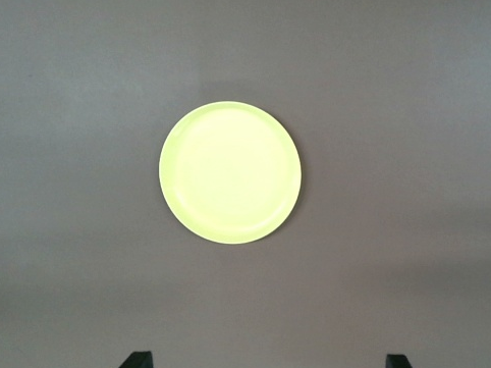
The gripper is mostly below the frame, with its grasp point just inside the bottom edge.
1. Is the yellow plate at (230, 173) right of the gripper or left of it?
left
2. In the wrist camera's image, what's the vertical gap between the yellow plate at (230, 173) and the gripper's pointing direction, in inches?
up: 3.1
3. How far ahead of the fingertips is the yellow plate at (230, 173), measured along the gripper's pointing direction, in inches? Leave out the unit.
14.6
